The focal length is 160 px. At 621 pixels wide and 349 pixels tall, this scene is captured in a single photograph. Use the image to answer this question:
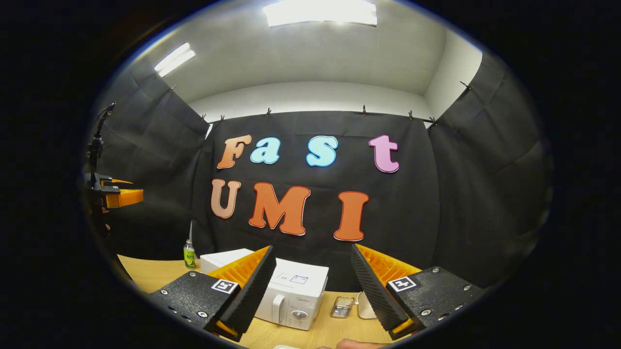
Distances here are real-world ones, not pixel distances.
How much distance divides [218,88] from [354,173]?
2.97 metres

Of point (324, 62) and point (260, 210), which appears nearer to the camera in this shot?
point (260, 210)

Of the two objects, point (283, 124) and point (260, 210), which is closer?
point (260, 210)

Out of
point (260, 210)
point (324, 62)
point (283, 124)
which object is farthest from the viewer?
point (324, 62)

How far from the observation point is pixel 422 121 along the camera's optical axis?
93.4 cm

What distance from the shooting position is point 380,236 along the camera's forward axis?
2.313ft

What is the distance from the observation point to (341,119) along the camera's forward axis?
101.9cm

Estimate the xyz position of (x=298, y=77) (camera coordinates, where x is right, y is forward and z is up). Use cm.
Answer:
(-21.5, 197.7, 182.0)

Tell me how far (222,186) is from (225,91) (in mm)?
2481

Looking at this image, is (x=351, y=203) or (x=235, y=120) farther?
(x=235, y=120)

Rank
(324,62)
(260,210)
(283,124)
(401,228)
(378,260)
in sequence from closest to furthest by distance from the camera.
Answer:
(378,260)
(401,228)
(260,210)
(283,124)
(324,62)

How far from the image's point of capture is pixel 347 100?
182.5cm

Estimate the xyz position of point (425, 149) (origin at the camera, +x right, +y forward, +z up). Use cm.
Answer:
(76.8, 82.6, 22.1)

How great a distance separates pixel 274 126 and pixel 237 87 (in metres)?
2.04

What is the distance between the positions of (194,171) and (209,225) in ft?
1.74

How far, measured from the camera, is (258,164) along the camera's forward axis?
971 millimetres

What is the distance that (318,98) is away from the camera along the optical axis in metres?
1.88

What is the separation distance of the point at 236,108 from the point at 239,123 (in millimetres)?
1199

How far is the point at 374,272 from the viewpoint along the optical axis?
0.09 metres

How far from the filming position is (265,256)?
0.12m

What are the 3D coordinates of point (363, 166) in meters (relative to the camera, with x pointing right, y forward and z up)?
(0.297, 0.848, 0.073)

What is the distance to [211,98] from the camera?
2.08 meters

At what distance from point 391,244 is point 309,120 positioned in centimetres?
105.5
